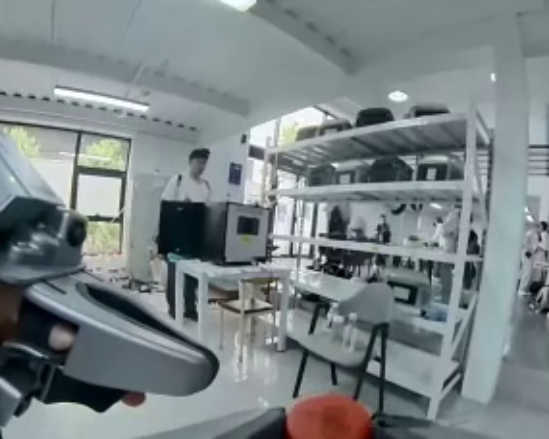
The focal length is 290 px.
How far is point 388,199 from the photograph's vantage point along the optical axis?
7.863 feet

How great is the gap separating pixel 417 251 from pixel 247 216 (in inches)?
51.52

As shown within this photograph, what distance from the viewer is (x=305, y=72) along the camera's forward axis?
328.0 centimetres

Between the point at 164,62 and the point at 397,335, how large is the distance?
13.156ft

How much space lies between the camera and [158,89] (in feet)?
12.26

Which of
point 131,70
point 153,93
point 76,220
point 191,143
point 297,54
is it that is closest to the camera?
point 76,220

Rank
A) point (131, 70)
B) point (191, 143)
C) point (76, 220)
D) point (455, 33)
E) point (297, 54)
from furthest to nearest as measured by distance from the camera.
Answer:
point (191, 143) → point (131, 70) → point (297, 54) → point (455, 33) → point (76, 220)

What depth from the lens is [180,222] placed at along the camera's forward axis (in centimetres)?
254.1

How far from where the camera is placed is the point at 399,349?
2.07 meters

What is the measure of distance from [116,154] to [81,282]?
20.409ft

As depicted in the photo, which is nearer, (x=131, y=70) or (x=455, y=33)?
(x=455, y=33)

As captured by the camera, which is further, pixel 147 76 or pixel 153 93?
pixel 153 93

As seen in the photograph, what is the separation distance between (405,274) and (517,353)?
1210 millimetres

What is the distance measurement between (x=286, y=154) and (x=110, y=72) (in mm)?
2460

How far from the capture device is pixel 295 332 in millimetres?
2548

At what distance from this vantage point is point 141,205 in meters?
5.13

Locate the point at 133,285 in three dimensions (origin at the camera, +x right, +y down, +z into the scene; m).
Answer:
(-2.378, 1.046, 4.667)

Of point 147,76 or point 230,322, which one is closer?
point 230,322

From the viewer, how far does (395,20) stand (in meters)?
2.13

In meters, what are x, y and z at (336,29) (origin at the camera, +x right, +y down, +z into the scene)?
(0.502, -1.754, 2.450)

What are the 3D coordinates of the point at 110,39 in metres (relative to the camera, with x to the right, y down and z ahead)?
(-1.793, -1.961, 2.840)

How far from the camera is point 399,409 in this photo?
1498 mm

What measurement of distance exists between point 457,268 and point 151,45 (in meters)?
3.60
